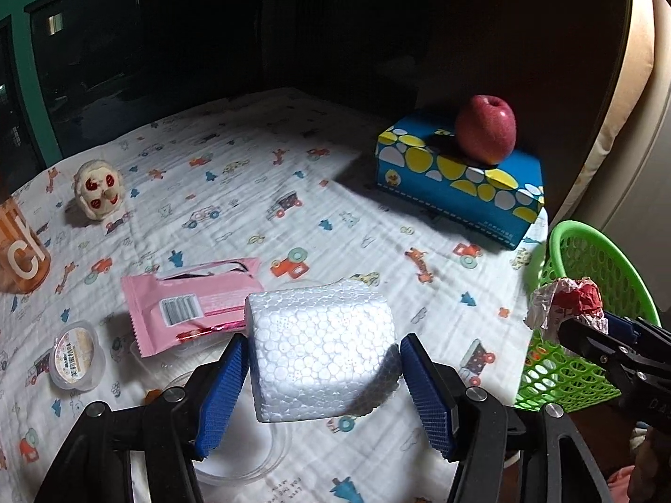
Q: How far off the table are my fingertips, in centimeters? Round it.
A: 11
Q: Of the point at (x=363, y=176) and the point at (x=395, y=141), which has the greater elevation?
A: point at (x=395, y=141)
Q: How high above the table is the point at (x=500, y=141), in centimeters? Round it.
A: 13
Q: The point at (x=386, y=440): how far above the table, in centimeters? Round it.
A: 0
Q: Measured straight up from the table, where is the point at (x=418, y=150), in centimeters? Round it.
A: 8
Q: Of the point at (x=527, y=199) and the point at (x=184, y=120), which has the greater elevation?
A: point at (x=527, y=199)
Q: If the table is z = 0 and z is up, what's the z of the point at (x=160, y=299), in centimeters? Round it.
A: 6
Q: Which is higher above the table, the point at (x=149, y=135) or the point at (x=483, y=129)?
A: point at (x=483, y=129)
